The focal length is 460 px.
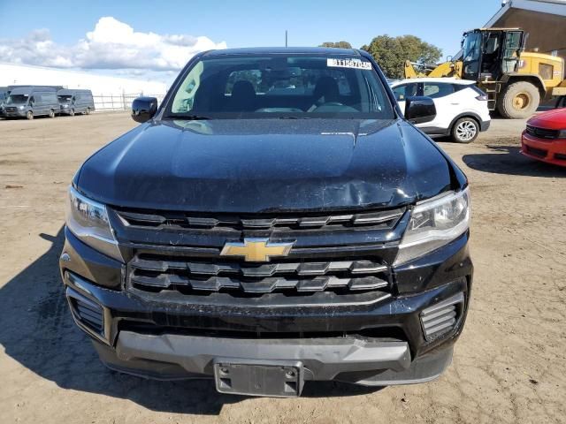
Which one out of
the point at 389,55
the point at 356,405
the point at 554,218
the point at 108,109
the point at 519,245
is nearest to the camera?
the point at 356,405

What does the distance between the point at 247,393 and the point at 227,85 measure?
2.25 metres

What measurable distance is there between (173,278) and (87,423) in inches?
40.3

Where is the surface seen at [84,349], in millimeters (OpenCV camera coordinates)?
(-1250, 866, 2885)

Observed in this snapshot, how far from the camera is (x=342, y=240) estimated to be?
5.86ft

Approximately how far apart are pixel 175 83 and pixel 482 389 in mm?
2842

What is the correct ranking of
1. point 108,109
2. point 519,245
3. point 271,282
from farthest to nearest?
point 108,109, point 519,245, point 271,282

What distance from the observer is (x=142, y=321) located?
1.88 metres

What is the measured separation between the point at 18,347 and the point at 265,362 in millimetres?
1991

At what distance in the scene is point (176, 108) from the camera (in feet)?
10.5

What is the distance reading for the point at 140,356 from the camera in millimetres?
1900

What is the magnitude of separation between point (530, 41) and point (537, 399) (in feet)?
124

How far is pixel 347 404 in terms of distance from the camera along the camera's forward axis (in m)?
2.38

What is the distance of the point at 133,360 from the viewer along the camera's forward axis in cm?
196

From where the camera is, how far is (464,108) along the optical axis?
11.1m

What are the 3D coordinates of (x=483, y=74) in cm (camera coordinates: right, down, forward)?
(769, -528, 1758)

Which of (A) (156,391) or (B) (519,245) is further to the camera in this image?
(B) (519,245)

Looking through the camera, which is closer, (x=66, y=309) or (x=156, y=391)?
(x=156, y=391)

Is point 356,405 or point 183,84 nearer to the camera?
point 356,405

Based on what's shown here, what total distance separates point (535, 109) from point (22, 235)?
62.6 feet

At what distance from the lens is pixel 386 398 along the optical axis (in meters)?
2.43

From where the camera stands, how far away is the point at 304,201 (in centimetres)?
179

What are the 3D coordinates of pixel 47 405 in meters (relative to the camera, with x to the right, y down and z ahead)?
(-1.24, 1.02, 2.40)
